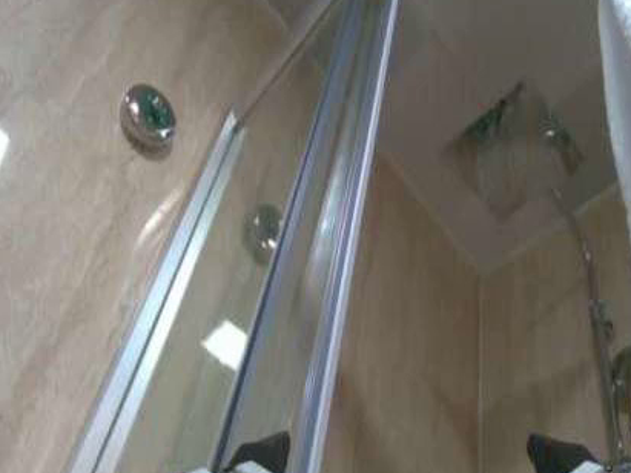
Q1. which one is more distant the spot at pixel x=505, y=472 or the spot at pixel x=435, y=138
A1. spot at pixel x=435, y=138

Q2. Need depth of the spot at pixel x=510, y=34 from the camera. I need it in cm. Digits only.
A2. 114.4

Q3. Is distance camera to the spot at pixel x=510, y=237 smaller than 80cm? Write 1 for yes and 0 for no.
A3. 0

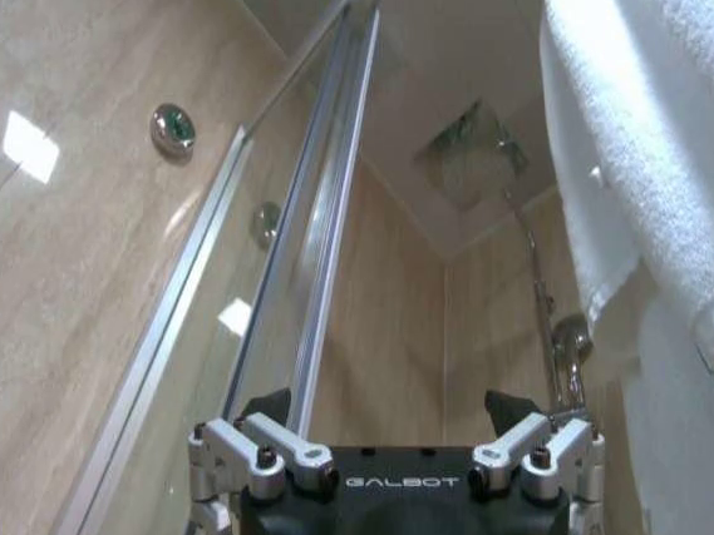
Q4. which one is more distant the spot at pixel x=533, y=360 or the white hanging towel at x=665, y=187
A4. spot at pixel x=533, y=360

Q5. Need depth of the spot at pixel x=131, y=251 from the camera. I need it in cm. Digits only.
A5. 74.1

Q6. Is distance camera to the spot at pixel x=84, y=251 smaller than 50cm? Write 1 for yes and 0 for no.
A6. 0

